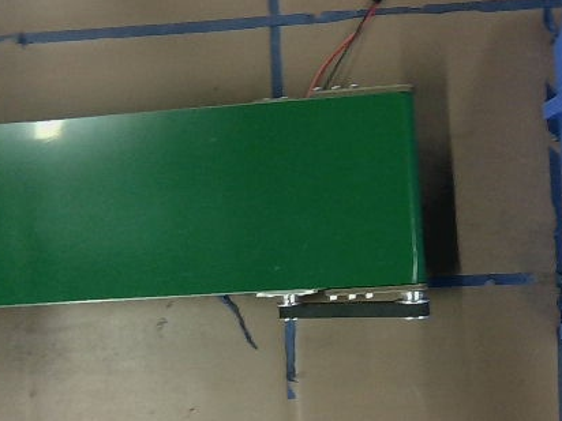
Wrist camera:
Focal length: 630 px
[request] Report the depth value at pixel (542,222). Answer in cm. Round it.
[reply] 55
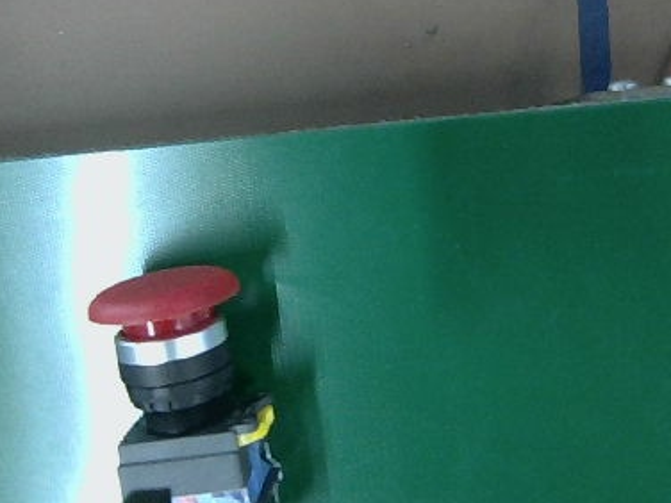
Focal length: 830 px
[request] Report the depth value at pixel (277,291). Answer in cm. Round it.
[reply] 24
